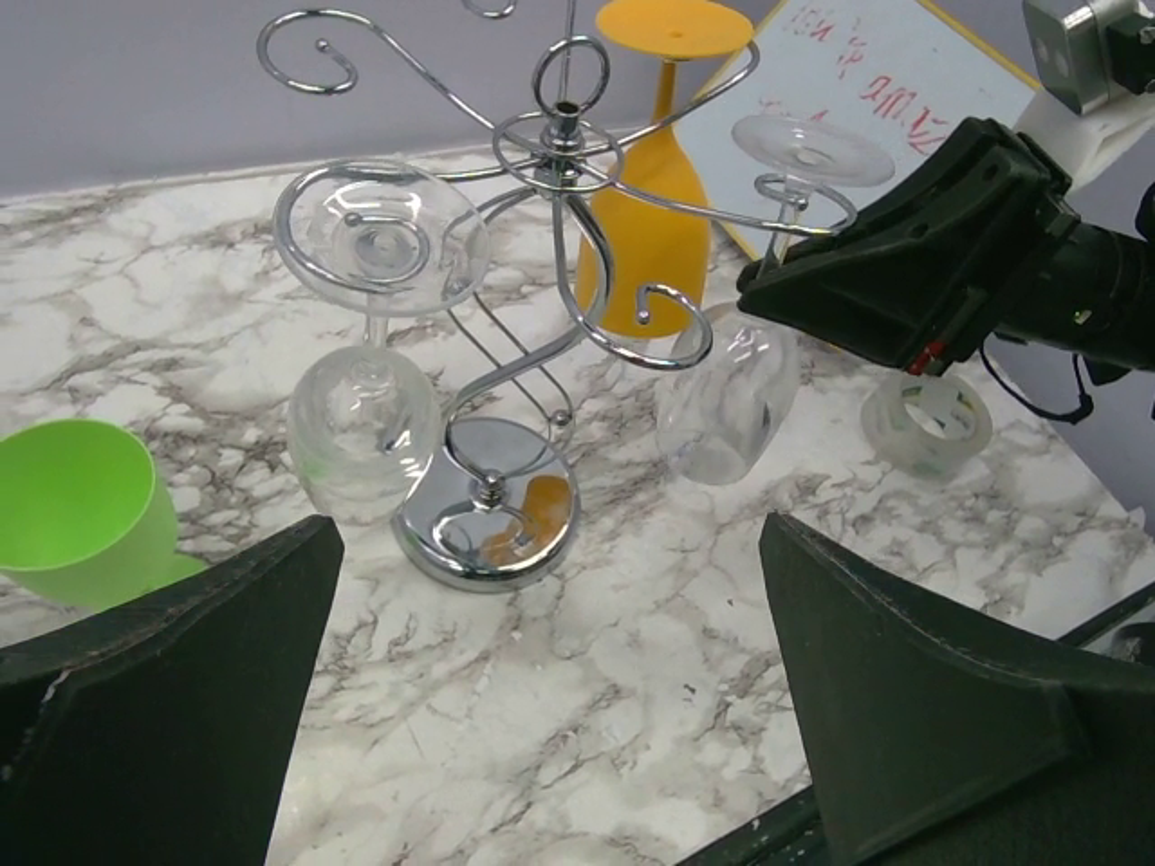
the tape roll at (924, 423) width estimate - 10.2 centimeters.
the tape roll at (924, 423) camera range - 68.0 centimeters.
